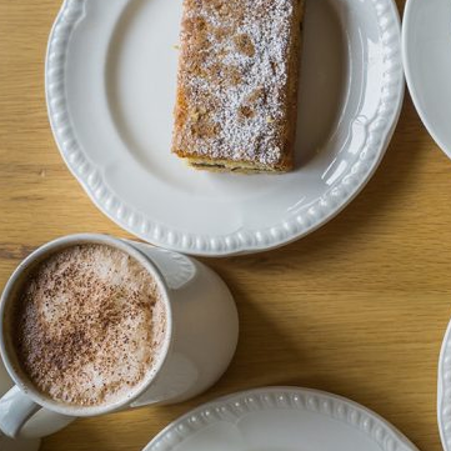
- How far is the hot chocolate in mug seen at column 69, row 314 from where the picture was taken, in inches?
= 24
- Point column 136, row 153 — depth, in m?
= 0.67
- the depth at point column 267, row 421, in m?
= 0.66
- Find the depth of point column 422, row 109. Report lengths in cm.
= 63
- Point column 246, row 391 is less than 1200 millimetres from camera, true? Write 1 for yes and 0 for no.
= 1
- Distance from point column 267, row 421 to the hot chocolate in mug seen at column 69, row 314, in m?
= 0.11
